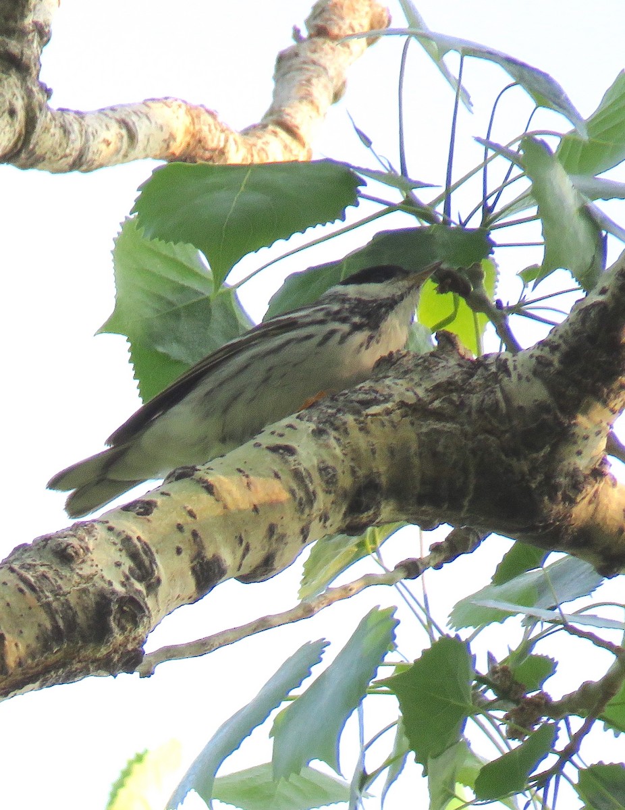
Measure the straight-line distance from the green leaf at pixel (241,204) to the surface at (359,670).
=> Around 118mm.
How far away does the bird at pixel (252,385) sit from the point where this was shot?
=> Around 445mm.
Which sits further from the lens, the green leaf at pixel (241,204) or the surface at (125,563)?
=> The green leaf at pixel (241,204).
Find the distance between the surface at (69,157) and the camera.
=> Around 418mm.
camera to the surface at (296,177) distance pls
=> Around 357mm.
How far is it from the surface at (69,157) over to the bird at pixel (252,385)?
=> Around 90mm.
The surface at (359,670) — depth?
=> Around 327mm.
